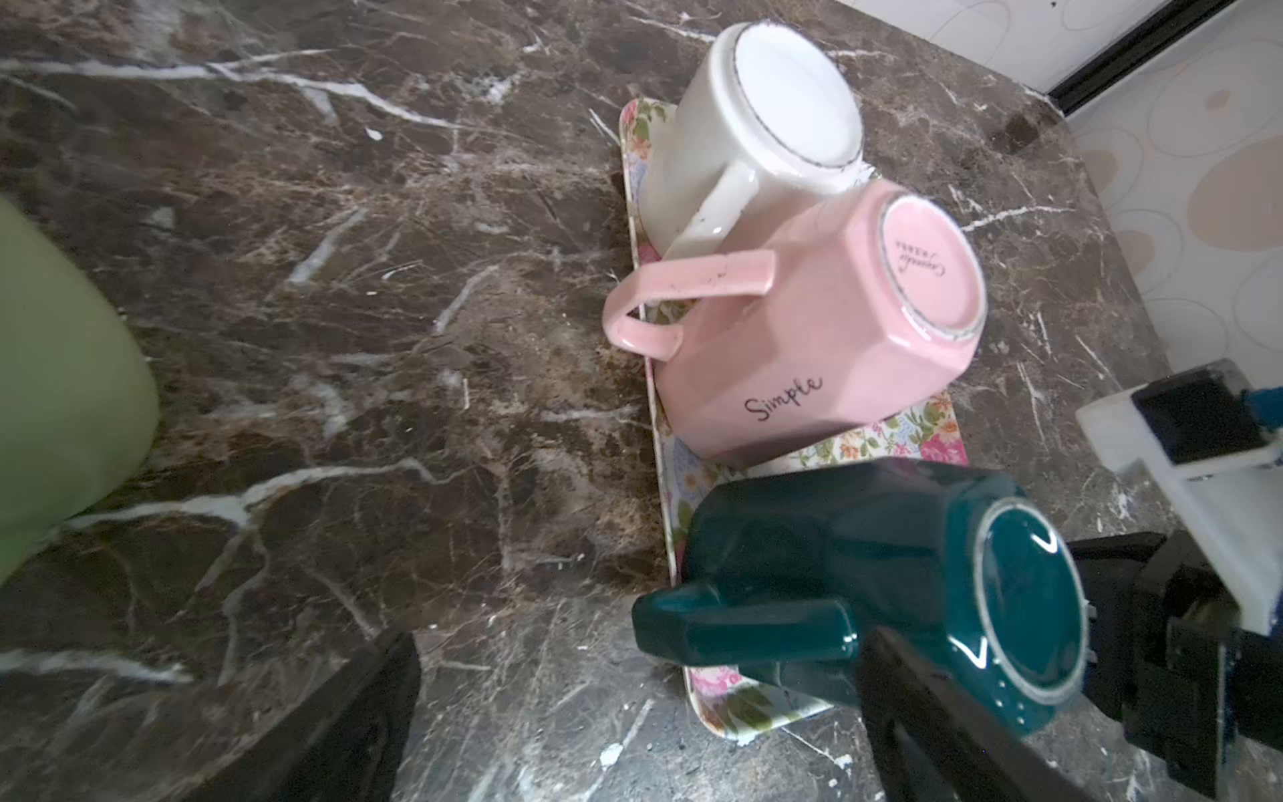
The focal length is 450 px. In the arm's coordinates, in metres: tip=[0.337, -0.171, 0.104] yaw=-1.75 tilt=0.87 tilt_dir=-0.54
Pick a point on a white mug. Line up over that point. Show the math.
White mug: pixel (759, 148)
Where the gripper would land: (538, 619)
Gap right in the image ≈ 0.060 m
Gap up in the image ≈ 0.164 m
Image right, in the arm's axes = (cos(yaw), sin(yaw)) = (cos(-1.75), sin(-1.75)) = (-0.178, -0.984)
Image up, in the arm's axes = (-sin(yaw), cos(yaw)) = (0.984, -0.178)
Move = gap right · image right + gap up · image up = 0.060 · (-0.178, -0.984) + 0.164 · (0.984, -0.178) = (0.151, -0.088) m
Target = tip + move = (0.337, -0.171) + (0.151, -0.088) = (0.488, -0.259) m
Distance to move = √(0.151² + (-0.088)²) = 0.175 m
Lined up already (within 0.02 m)? 0.175 ≥ 0.02, so no
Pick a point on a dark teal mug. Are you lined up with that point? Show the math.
Dark teal mug: pixel (915, 547)
Where the gripper would land: (538, 619)
Gap right in the image ≈ 0.077 m
Gap up in the image ≈ 0.022 m
Image right, in the arm's axes = (cos(yaw), sin(yaw)) = (cos(-1.75), sin(-1.75)) = (-0.178, -0.984)
Image up, in the arm's axes = (-sin(yaw), cos(yaw)) = (0.984, -0.178)
Move = gap right · image right + gap up · image up = 0.077 · (-0.178, -0.984) + 0.022 · (0.984, -0.178) = (0.008, -0.080) m
Target = tip + move = (0.337, -0.171) + (0.008, -0.080) = (0.345, -0.251) m
Distance to move = √(0.008² + (-0.080)²) = 0.080 m
Lined up (within 0.02 m)? 0.080 ≥ 0.02, so no
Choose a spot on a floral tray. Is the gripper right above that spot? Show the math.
Floral tray: pixel (742, 708)
Where the gripper would land: (538, 619)
Gap right in the image ≈ 0.088 m
Gap up in the image ≈ -0.035 m
Image right, in the arm's axes = (cos(yaw), sin(yaw)) = (cos(-1.75), sin(-1.75)) = (-0.178, -0.984)
Image up, in the arm's axes = (-sin(yaw), cos(yaw)) = (0.984, -0.178)
Move = gap right · image right + gap up · image up = 0.088 · (-0.178, -0.984) + (-0.035) · (0.984, -0.178) = (-0.050, -0.080) m
Target = tip + move = (0.337, -0.171) + (-0.050, -0.080) = (0.287, -0.251) m
Distance to move = √((-0.050)² + (-0.080)²) = 0.094 m
Lined up (within 0.02 m)? 0.094 ≥ 0.02, so no
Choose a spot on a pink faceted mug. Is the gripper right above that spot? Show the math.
Pink faceted mug: pixel (835, 321)
Where the gripper would land: (538, 619)
Gap right in the image ≈ 0.065 m
Gap up in the image ≈ 0.084 m
Image right, in the arm's axes = (cos(yaw), sin(yaw)) = (cos(-1.75), sin(-1.75)) = (-0.178, -0.984)
Image up, in the arm's axes = (-sin(yaw), cos(yaw)) = (0.984, -0.178)
Move = gap right · image right + gap up · image up = 0.065 · (-0.178, -0.984) + 0.084 · (0.984, -0.178) = (0.071, -0.079) m
Target = tip + move = (0.337, -0.171) + (0.071, -0.079) = (0.408, -0.250) m
Distance to move = √(0.071² + (-0.079)²) = 0.106 m
Lined up (within 0.02 m)? 0.106 ≥ 0.02, so no
